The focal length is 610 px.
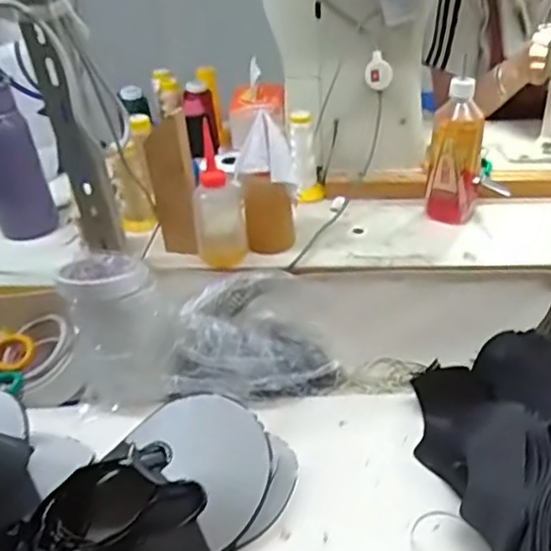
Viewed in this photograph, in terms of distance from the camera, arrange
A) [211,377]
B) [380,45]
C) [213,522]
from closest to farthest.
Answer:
[213,522] < [211,377] < [380,45]

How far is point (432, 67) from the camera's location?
126.2 centimetres

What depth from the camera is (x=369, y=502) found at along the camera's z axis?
0.586 metres

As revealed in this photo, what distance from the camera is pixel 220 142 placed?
1144 millimetres

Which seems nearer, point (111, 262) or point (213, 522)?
point (213, 522)

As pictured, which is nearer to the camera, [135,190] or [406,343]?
[406,343]

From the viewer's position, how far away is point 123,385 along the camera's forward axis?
2.400 ft

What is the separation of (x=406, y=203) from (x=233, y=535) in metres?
0.576

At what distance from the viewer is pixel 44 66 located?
65.0 cm

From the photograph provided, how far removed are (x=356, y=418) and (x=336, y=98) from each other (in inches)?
19.18

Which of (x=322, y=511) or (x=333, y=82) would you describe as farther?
(x=333, y=82)

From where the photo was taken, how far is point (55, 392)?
0.763 meters

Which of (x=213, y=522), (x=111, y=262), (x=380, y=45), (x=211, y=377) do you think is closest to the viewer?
(x=213, y=522)

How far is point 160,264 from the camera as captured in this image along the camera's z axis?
0.774 metres

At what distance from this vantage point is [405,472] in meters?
0.613

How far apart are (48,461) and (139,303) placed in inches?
7.54

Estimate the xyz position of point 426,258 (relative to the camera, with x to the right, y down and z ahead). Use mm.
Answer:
(199, -22, 796)

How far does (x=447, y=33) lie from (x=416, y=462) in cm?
92.9

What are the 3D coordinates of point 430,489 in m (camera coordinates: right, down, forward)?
(0.157, 0.217, 0.589)

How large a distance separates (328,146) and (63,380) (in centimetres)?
50.8

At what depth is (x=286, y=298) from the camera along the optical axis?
0.749m

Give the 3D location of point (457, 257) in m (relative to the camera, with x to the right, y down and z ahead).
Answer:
(0.239, -0.023, 0.789)

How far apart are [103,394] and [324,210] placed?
397mm
